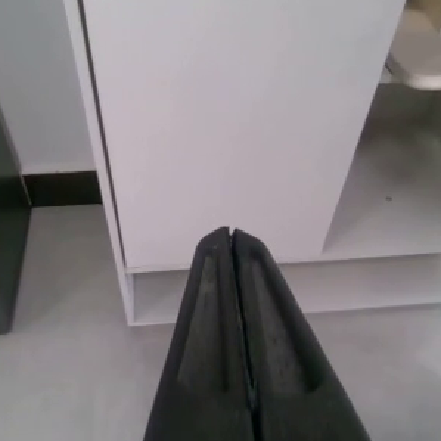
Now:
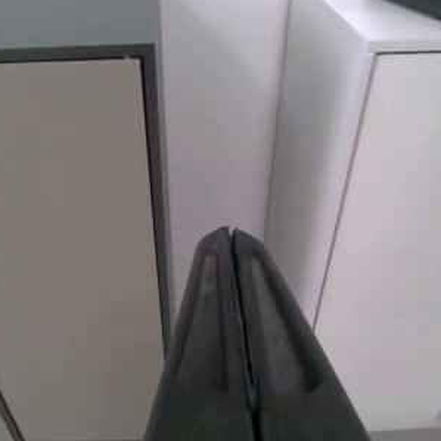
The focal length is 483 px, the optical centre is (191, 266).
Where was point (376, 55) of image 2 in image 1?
out of view
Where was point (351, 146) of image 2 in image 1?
out of view
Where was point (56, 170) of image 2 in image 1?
out of view
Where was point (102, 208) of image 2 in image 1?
out of view
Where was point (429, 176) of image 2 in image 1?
out of view
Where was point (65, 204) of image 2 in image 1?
out of view
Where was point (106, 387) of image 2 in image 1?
out of view
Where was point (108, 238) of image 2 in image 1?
out of view
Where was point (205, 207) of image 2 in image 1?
out of view
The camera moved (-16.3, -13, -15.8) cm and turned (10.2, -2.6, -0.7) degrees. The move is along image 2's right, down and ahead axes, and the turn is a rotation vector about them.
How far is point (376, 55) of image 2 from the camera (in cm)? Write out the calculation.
In image 1: out of view, so can't triangulate
Depth by eye ≈ 31.5 cm
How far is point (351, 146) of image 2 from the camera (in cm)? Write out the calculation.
In image 1: out of view, so can't triangulate
Depth by eye ≈ 35.4 cm
